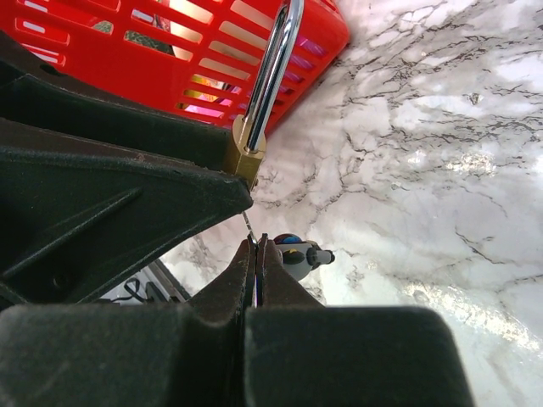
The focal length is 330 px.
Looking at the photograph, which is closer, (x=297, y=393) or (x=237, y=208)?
(x=297, y=393)

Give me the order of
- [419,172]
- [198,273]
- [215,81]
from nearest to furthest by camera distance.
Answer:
[419,172] → [215,81] → [198,273]

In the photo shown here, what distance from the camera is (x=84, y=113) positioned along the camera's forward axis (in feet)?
0.41

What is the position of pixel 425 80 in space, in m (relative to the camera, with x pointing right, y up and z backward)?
(0.099, 0.081, -0.215)

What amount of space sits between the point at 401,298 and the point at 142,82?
22.5 cm

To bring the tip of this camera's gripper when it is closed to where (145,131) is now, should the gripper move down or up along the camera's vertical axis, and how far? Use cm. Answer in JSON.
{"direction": "up", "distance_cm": 4.9}

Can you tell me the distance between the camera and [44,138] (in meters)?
0.09

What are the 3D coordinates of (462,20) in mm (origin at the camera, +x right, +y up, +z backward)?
(114, 112, -199)

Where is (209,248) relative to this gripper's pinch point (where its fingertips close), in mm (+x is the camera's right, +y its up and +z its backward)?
(-78, -36, -283)

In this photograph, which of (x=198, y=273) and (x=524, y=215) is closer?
(x=524, y=215)

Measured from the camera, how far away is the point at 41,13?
6.48 inches

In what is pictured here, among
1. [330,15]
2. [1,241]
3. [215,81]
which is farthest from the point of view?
[215,81]

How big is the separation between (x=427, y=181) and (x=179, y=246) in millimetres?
391

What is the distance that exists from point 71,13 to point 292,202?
8.23 inches

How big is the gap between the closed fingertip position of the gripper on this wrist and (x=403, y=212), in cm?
11.8

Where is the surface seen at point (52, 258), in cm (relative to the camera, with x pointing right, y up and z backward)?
(-7.6, -1.8, -11.3)

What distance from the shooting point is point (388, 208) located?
0.758 ft

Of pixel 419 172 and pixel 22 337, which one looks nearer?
pixel 22 337

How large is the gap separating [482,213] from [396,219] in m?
0.05

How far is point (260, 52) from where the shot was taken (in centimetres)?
23.4

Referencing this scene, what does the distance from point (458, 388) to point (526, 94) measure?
7.76 inches

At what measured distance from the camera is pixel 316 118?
29.3cm

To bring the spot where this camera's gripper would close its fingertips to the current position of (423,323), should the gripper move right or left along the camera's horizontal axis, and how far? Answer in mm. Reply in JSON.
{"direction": "right", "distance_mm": 21}

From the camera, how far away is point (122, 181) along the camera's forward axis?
10.2cm

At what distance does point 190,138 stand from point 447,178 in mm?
154

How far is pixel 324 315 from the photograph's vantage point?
3.4cm

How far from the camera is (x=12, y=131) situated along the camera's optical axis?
91 millimetres
